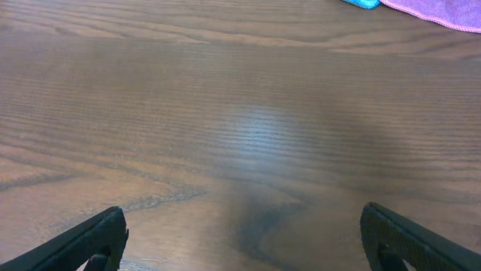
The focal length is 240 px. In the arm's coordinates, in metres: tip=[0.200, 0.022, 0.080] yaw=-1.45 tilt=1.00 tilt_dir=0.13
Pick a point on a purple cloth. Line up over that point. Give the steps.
Purple cloth: pixel (455, 13)
Going straight down, the gripper lands at: (241, 254)
Error right in the image: about 0.257 m
Error up in the image: about 0.260 m
Image right, in the arm's axes = (cos(yaw), sin(yaw)) = (cos(-1.45), sin(-1.45)) = (0.121, -0.993)
Image up, in the arm's axes = (-sin(yaw), cos(yaw)) = (0.993, 0.121)
Move = error right * image right + error up * image up = 0.257 * (0.121, -0.993) + 0.260 * (0.993, 0.121) = (0.289, -0.224) m
New position = tip + move = (0.200, 0.022) + (0.289, -0.224) = (0.489, -0.202) m
Length of the move = sqrt(0.289^2 + (-0.224)^2) = 0.366 m
Lined up before moving (within 0.02 m)? 0.366 >= 0.02, so no
